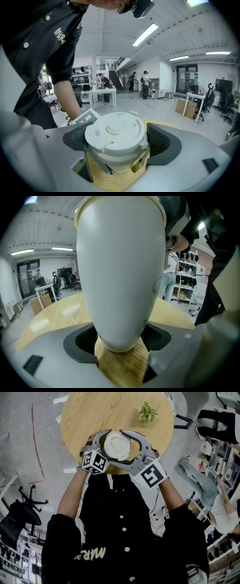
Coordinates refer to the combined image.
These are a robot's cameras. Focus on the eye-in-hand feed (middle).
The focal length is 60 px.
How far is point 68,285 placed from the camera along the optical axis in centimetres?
371.8

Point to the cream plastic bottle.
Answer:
(120, 271)
